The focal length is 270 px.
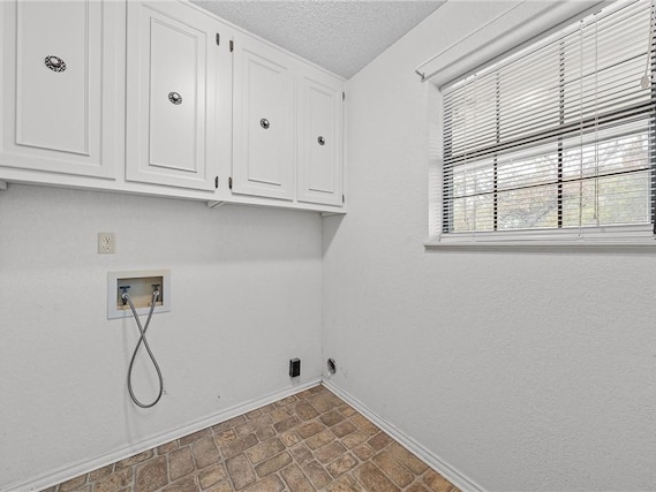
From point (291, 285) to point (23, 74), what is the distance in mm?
1752

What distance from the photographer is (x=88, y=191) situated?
1402mm

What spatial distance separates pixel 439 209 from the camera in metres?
1.58

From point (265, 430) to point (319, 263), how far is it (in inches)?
48.8

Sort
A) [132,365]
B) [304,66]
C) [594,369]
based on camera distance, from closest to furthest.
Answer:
1. [594,369]
2. [132,365]
3. [304,66]

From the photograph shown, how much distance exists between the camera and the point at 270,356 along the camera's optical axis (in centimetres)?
207

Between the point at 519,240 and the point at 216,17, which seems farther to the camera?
the point at 216,17

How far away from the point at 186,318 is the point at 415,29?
2.24 metres

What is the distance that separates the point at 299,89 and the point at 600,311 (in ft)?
6.39

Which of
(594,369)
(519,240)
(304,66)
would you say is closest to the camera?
(594,369)

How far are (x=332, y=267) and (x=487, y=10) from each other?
174 centimetres

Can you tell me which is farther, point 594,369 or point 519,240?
point 519,240

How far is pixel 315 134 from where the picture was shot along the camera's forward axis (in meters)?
1.94

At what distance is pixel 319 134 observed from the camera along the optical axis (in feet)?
6.44

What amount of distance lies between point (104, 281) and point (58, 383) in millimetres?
528

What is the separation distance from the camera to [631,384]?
0.94 meters

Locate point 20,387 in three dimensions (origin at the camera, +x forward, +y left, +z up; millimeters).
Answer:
(1262, 1461, -671)

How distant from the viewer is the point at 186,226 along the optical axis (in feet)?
5.60

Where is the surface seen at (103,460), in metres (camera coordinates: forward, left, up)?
(1.44, 1.21, -1.15)

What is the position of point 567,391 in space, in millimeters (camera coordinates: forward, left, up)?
(1070, -914, -554)

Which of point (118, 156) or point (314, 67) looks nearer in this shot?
point (118, 156)

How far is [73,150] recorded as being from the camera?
1156 mm

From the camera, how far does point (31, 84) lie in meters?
1.07
